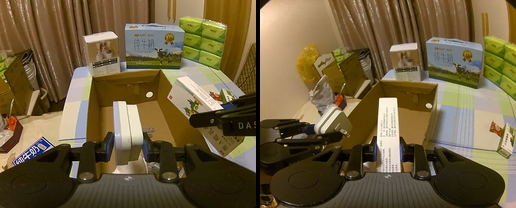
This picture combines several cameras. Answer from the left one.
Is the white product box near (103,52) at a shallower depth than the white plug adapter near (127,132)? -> No.
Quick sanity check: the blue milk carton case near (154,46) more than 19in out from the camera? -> Yes.
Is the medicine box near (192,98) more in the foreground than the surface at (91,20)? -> Yes.
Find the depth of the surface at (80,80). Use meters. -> 0.624m.
